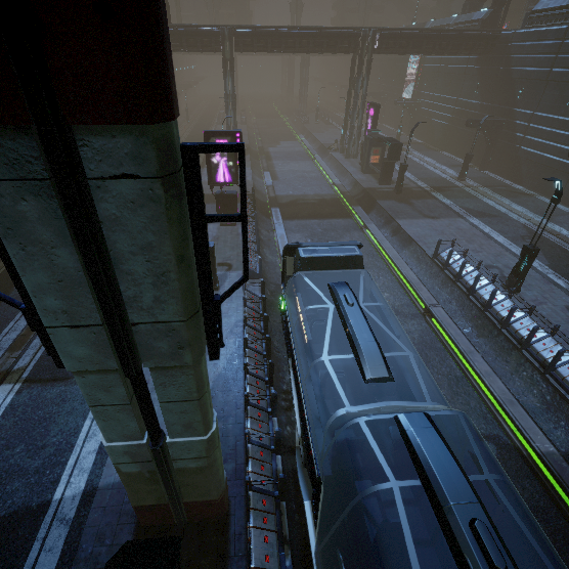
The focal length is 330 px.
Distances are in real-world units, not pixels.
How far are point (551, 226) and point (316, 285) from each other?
73.6 ft

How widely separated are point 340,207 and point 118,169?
26752mm

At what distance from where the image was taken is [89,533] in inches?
312

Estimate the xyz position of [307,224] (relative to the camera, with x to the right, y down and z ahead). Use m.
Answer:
(1.74, -4.71, 25.48)

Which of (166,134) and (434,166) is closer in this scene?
(166,134)

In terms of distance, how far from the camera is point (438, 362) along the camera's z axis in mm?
14400

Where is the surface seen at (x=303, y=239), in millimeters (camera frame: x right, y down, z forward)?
(1298, -3216, 23326)

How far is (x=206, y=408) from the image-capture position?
5933 mm

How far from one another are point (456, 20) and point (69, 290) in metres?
52.5

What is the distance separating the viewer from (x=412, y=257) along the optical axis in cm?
2088

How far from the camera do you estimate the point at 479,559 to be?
3760 mm

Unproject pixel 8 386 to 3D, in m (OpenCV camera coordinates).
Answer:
(-9.71, 3.56, 11.15)

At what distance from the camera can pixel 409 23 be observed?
259 feet

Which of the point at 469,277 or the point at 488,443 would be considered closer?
the point at 488,443

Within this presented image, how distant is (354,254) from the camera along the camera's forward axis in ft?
33.0

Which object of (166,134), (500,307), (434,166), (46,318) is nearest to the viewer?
(166,134)

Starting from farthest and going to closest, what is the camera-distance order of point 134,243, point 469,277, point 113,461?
1. point 469,277
2. point 113,461
3. point 134,243

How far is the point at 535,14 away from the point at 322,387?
39422 mm

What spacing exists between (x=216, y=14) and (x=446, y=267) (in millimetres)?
72626

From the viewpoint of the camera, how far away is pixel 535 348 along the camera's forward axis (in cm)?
1334

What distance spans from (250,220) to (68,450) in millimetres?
16223

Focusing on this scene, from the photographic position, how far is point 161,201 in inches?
139
